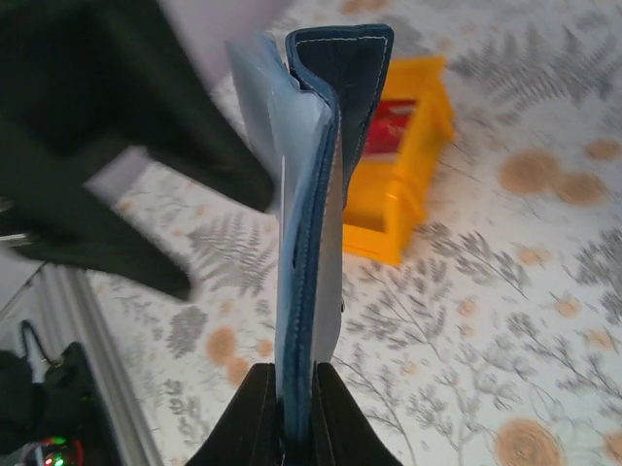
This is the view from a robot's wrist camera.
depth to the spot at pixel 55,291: 631 millimetres
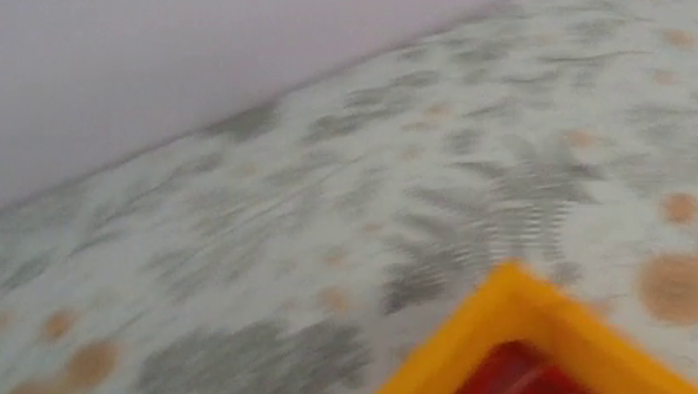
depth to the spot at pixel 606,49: 492 millimetres
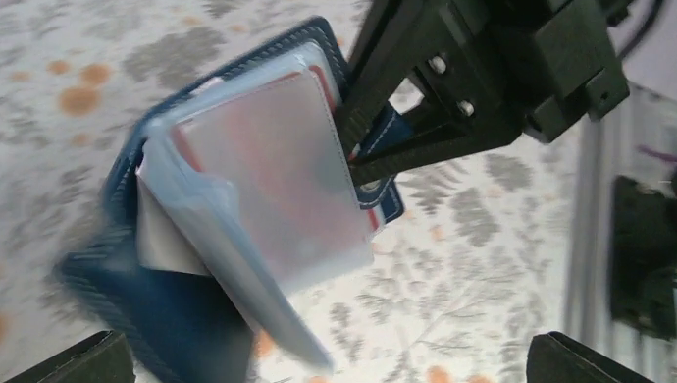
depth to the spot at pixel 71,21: 490 millimetres
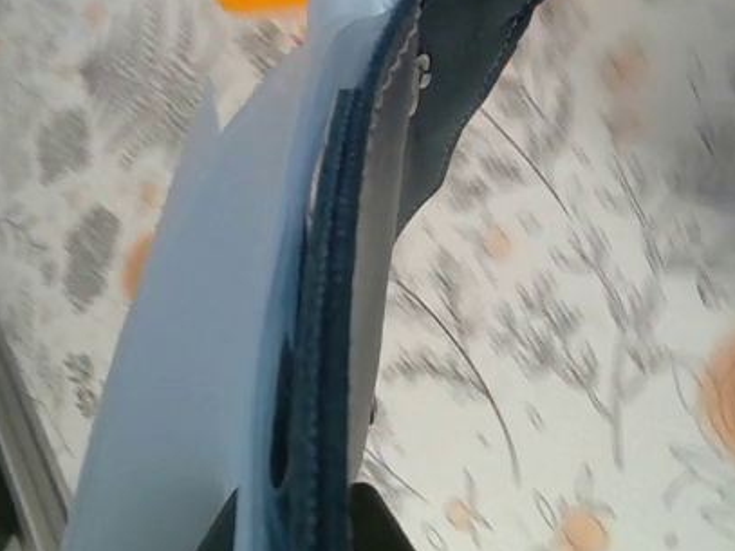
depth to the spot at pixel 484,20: 137 millimetres
